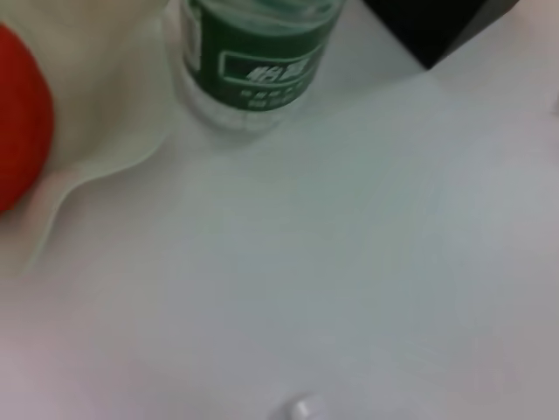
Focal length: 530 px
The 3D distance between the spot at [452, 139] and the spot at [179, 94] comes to 13.9 centimeters.
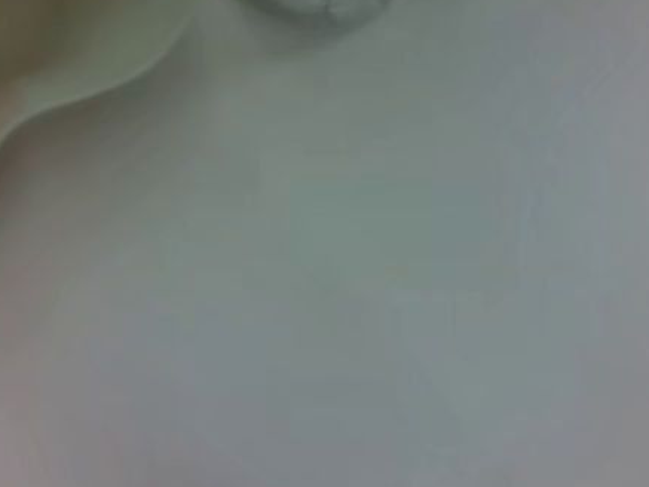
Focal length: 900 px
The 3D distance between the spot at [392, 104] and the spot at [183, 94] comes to 5.2 centimeters.
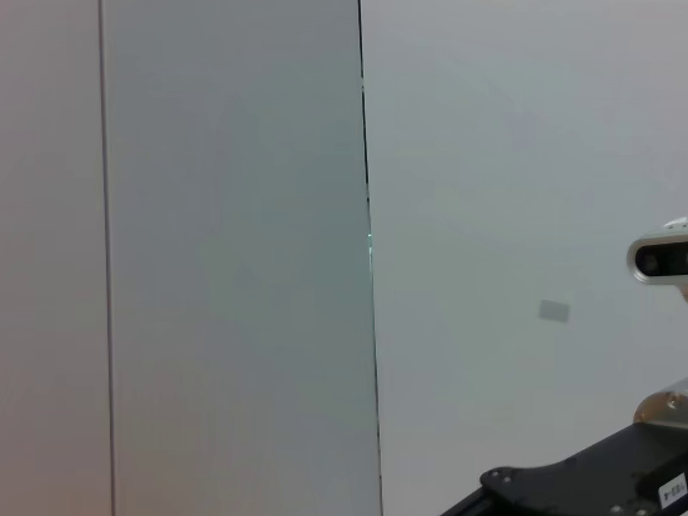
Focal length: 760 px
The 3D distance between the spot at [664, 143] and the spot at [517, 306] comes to 22.8 centimeters.
